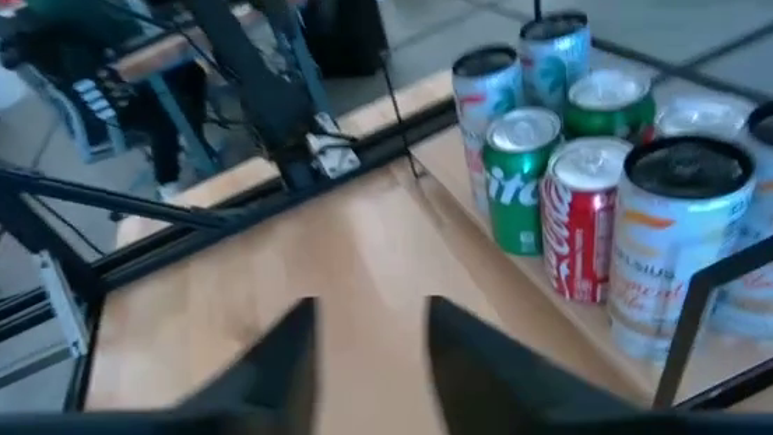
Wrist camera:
left or right of the gripper, the green can seen at 523,137?
right

how to center the jaws on the canned beverage seen at 685,182? left or right, up or down, how much
Give it in inches. Positive means right and up.
(+6.7, +0.1)

How far should the fingers shift up or down, in the wrist frame, to be in line with the green can seen at 523,137 in inches? Positive means up.
+0.3

How far must I push the gripper forward so the fingertips line up with the canned beverage seen at 685,182 in inches?
5.1

how far do I still have to push forward to be even with the green can seen at 523,137
Give it in inches.
10.1

